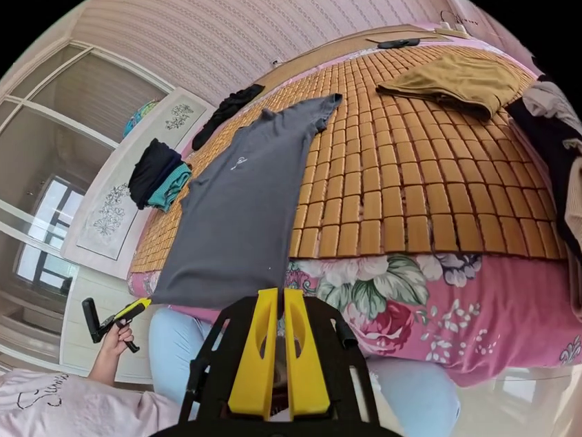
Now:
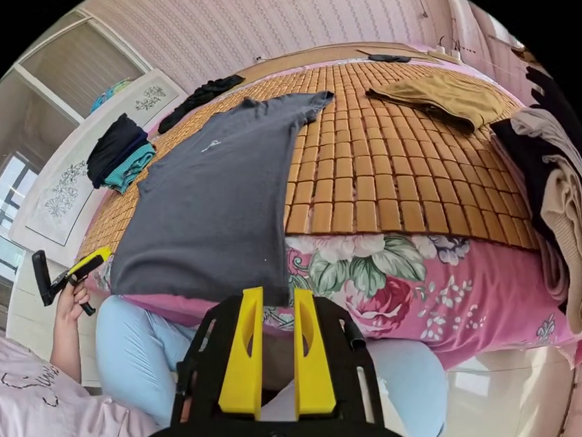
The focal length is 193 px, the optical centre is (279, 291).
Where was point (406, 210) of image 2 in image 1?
[412, 227]
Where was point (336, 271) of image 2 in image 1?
[339, 294]
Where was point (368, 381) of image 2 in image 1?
on the gripper
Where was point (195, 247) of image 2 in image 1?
[226, 270]
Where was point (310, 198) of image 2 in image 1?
[320, 220]
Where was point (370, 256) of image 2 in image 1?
[371, 280]
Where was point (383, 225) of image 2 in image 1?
[387, 246]
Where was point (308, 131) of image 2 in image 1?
[321, 144]
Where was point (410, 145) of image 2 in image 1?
[420, 147]
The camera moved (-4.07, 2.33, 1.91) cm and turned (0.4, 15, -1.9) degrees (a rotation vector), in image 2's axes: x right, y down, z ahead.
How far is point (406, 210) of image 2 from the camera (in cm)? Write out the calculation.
Same point in image 1: (412, 227)
Lens distortion: too large to triangulate
Depth ≈ 14.8 cm
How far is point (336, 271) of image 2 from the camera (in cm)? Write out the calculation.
Same point in image 1: (339, 294)
Lens distortion: small
With the camera's turn undone = (339, 294) rotated by (-0.4, -15, 1.9) degrees = (287, 296)
Shift in x = 287 - 336 = -49 px
Pixels from centre = 287 - 279 = 8 px
Depth = (focal length × move right - pixels from centre × move ahead) / shift = (193 × (-4.07) - 8 × 1.91) / (-49) = (-785.51 - 15.28) / (-49) = -800.79 / (-49) = 16.3 cm
